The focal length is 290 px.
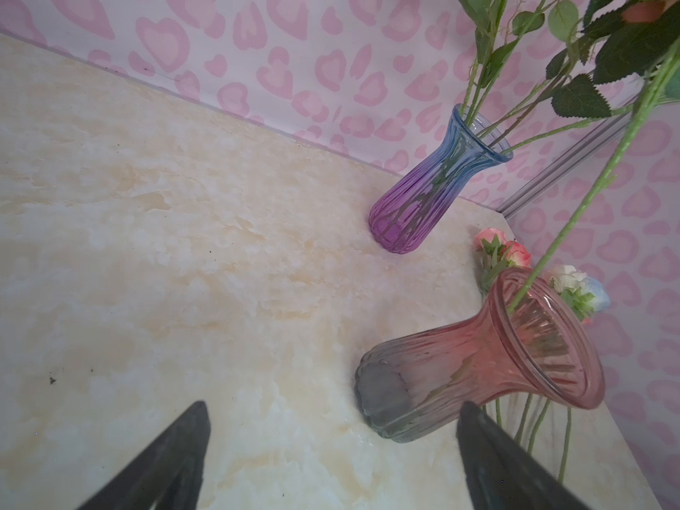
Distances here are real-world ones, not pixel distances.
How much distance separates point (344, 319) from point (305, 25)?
1.420 ft

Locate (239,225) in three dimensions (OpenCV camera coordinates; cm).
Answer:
(-14.1, -3.9, 39.5)

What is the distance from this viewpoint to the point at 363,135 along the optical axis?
2.033 feet

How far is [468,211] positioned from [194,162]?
64.7 cm

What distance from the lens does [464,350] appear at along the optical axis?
0.246 meters

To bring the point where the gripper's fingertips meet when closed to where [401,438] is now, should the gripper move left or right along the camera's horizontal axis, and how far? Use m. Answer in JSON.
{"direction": "right", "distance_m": 0.071}

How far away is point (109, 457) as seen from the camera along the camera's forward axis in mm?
222

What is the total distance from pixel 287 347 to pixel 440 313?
284 millimetres

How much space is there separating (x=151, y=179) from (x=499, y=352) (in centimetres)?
42.4

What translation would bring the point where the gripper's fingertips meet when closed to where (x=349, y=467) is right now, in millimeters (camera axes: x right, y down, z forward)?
(14, 160, 209)

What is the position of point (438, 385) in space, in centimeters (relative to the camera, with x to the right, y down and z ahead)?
(8.9, 11.1, 26.4)

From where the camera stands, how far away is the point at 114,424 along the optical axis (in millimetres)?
233

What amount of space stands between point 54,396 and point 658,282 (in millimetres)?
951

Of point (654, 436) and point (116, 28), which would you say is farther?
point (654, 436)

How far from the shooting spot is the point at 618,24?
0.670 ft

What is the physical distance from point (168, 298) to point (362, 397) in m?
0.240

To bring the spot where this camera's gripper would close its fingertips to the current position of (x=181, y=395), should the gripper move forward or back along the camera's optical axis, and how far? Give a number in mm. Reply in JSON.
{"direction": "forward", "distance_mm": 171}

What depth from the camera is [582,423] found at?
0.524 m

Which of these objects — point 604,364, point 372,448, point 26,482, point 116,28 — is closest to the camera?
point 26,482

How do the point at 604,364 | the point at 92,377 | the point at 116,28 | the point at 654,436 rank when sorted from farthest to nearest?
the point at 604,364, the point at 654,436, the point at 116,28, the point at 92,377

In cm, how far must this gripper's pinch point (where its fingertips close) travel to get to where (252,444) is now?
22.9

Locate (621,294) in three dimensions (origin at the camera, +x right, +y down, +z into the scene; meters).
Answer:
(0.613, 0.080, 0.642)

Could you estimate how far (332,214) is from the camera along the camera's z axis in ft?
1.627

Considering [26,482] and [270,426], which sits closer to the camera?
[26,482]

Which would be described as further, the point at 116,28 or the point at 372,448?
the point at 116,28

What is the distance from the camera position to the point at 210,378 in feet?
0.930

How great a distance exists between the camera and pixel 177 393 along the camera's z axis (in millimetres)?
265
